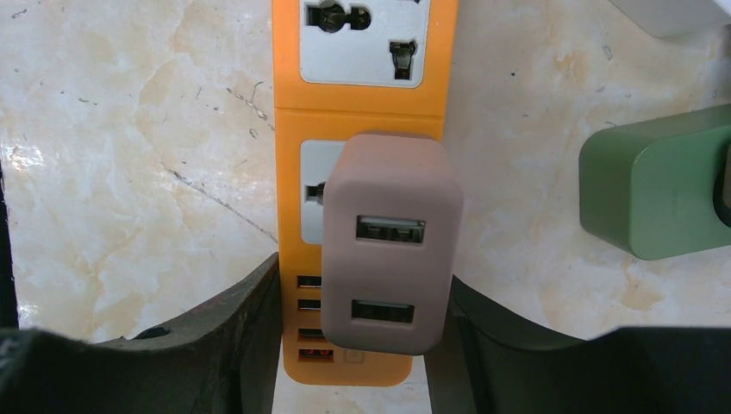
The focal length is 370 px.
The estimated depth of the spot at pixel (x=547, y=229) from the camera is 16.1cm.
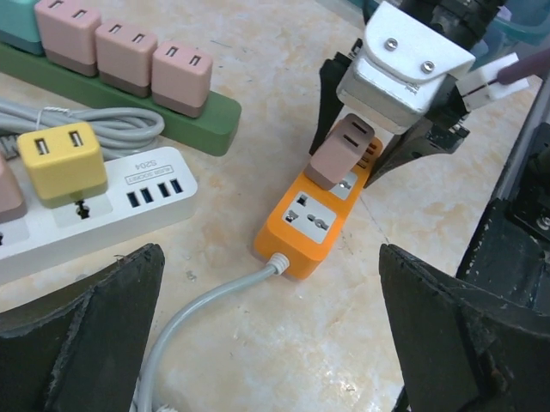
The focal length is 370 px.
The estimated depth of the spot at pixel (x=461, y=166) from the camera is 41.0cm.
